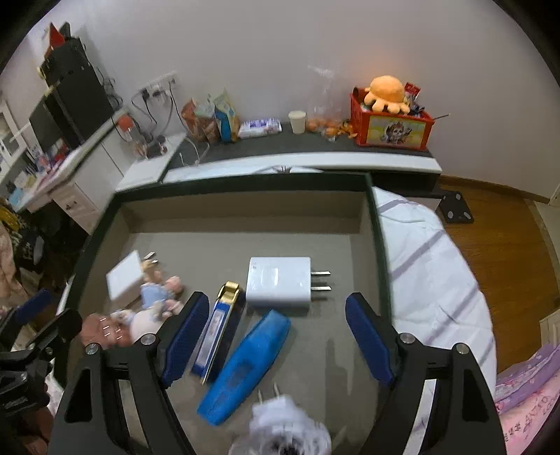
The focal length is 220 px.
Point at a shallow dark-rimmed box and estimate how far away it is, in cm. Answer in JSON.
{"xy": [205, 229], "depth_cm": 22.0}
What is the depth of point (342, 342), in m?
0.144
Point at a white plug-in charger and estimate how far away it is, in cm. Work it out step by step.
Location: (277, 281)
Edges: (288, 257), (288, 306)
Size in pixels = 306 − 257 = 49 px
Real size ≈ 3.7 cm
Depth = focal length × real size ÷ size in pixels = 220 × 3.7 ÷ 49 = 16.6 cm
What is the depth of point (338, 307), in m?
0.159
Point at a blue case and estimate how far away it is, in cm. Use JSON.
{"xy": [259, 348], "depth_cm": 13.5}
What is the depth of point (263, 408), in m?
0.103
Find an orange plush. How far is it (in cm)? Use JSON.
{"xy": [385, 90], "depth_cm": 58.5}
